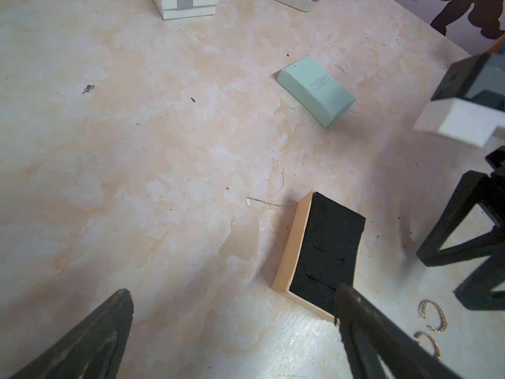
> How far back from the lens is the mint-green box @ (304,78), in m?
0.244
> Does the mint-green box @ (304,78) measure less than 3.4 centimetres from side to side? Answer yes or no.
No.
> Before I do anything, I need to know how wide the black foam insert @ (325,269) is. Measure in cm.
4.1
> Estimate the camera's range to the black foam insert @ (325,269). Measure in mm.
151
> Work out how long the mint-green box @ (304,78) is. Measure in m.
0.080
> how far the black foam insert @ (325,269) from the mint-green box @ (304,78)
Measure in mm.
194
